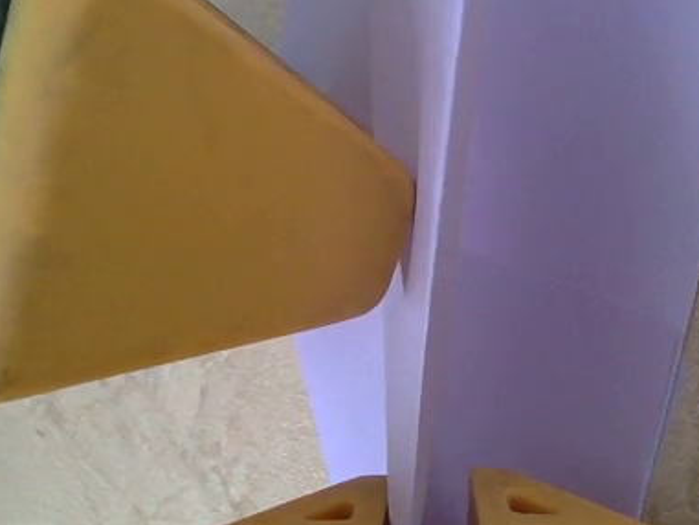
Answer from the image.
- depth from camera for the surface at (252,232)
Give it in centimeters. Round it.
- I'd say 6 cm.
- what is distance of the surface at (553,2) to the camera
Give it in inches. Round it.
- Looks like 4 in.
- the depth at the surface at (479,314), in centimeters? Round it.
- Depth: 10 cm.
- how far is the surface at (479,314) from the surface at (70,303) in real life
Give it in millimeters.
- Somewhere around 63 mm.
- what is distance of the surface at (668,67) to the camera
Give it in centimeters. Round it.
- Somewhere near 8 cm.
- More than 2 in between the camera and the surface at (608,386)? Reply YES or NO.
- YES
